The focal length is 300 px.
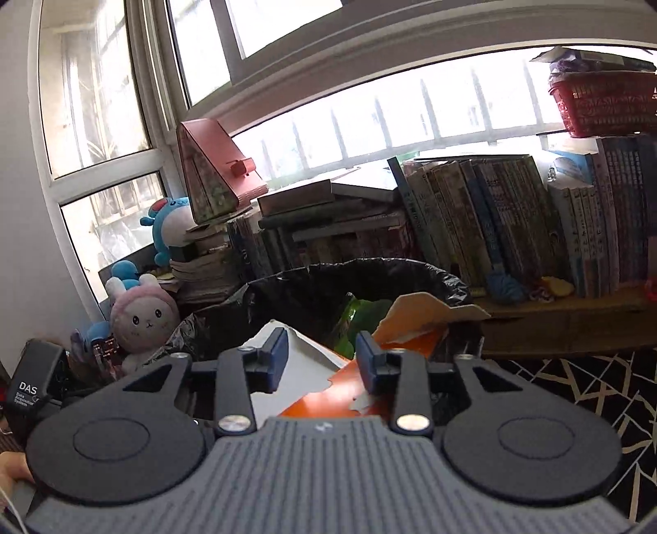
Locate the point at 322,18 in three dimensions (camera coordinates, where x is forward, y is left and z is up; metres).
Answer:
(0.475, 0.003, 0.488)

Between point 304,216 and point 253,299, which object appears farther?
point 304,216

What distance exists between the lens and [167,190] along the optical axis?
34.96 inches

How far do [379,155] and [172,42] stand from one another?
0.802 m

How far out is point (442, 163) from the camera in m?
0.423

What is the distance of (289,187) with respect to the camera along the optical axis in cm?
55.3

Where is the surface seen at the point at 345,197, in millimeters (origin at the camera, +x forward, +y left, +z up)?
(485, -35, 102)

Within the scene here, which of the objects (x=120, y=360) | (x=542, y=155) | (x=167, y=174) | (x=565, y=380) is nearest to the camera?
(x=565, y=380)

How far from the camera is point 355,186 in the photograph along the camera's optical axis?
464 mm

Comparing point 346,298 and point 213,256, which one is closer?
point 346,298

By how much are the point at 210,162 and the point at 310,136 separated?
27.3 cm

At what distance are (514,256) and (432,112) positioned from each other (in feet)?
1.195

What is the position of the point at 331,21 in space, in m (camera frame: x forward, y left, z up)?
(0.471, -0.015, 0.472)

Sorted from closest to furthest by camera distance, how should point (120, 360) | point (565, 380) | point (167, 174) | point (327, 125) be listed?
point (565, 380) → point (120, 360) → point (327, 125) → point (167, 174)

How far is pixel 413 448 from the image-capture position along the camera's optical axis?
4.8 cm

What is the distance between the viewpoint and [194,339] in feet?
0.911

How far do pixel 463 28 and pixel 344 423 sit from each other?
60.4cm

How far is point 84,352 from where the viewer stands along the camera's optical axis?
1.849ft

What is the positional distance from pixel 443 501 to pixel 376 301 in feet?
0.883

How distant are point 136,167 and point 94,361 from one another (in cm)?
57.9

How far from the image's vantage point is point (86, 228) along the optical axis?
0.661 meters

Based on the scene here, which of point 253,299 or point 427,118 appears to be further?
point 427,118

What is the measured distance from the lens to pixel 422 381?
0.073 meters
